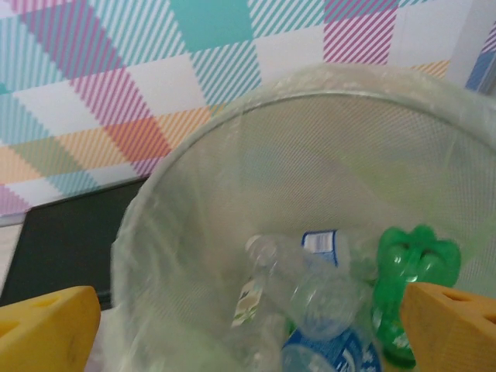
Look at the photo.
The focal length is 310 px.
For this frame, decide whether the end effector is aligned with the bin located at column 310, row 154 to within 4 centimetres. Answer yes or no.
No.
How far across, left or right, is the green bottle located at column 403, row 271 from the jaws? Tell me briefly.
It's 12.6 centimetres to the right.
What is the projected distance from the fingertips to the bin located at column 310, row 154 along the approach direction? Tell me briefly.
Close to 22.4 centimetres.
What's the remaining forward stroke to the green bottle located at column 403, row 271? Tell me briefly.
Roughly 12.1 centimetres.
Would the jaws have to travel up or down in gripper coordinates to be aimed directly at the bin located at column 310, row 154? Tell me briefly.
Move the gripper down.
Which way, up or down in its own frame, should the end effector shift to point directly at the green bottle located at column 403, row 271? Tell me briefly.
Shift down.
